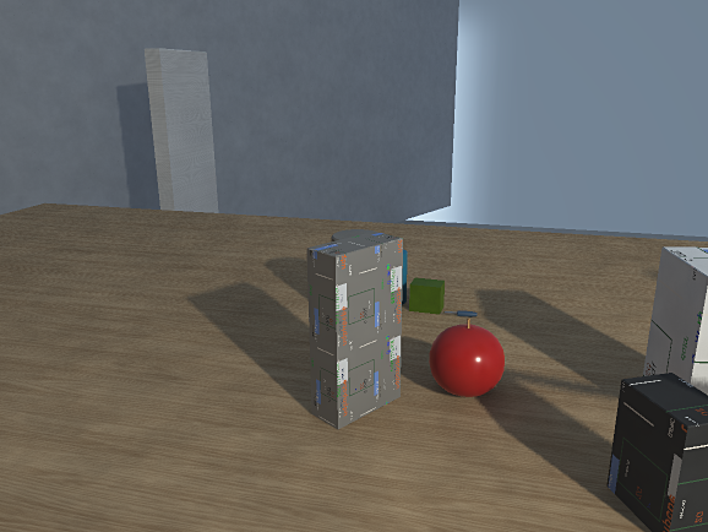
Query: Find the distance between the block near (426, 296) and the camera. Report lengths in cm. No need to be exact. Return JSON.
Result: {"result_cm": 82}
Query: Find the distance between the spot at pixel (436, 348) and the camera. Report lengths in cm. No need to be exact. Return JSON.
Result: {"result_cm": 60}
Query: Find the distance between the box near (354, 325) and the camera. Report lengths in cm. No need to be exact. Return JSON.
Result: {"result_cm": 54}
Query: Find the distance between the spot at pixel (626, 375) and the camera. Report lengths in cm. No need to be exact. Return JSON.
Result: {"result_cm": 65}
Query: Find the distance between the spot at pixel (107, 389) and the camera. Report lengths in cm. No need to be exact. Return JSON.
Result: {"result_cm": 63}
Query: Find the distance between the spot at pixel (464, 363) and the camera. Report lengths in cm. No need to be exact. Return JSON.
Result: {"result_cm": 58}
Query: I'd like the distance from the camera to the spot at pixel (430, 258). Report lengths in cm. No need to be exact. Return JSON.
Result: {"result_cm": 108}
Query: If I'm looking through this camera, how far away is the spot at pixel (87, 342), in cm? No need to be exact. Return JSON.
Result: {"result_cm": 75}
